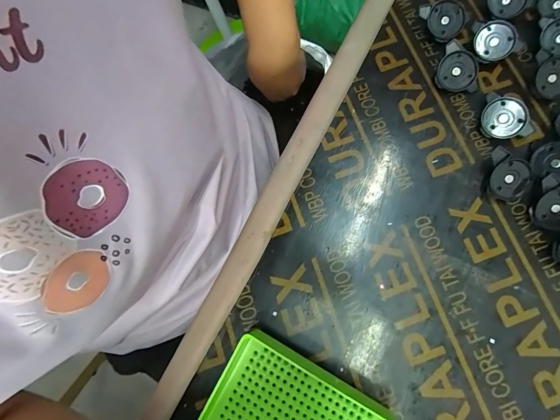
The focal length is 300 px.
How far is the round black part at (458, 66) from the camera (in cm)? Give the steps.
Endpoints: (459, 43), (440, 89)
True size ≈ 5.7 cm
Size in pixels = √((459 − 440)² + (89 − 43)²) = 50 px
Distance = focal length × true size ÷ size in pixels = 300 × 5.7 ÷ 50 = 34.2 cm
